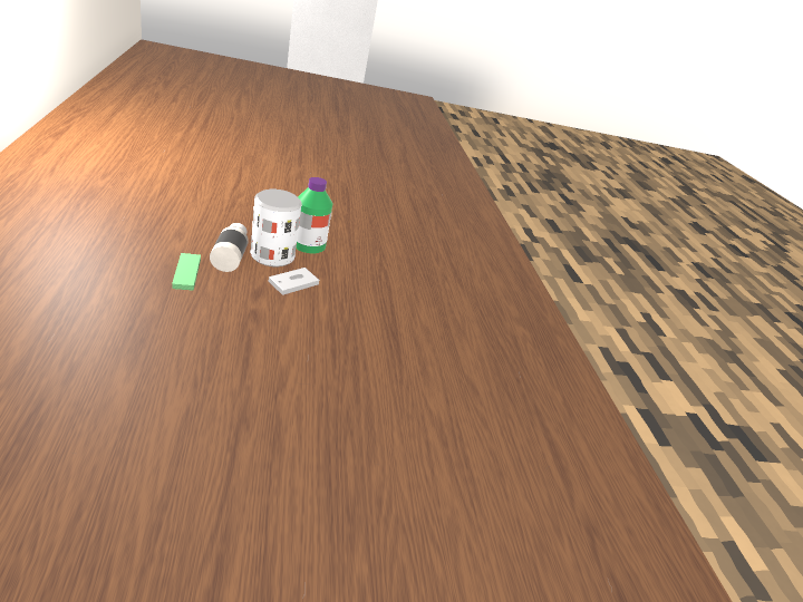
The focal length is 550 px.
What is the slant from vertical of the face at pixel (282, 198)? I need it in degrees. 90
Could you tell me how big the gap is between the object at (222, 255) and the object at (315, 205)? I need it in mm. 80
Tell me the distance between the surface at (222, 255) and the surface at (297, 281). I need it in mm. 121
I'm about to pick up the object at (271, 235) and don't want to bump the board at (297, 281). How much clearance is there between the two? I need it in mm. 25
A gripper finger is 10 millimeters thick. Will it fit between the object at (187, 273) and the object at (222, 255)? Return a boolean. true
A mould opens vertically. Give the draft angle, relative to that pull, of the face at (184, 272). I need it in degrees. 90
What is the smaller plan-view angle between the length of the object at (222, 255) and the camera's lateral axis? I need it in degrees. 88
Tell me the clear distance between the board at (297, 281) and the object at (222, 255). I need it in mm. 50
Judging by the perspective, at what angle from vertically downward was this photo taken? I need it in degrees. 56
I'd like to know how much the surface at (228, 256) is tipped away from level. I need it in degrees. 90
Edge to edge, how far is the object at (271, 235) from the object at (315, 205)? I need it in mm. 15
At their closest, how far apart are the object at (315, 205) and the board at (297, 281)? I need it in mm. 62
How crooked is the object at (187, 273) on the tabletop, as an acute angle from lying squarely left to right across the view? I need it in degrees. 80
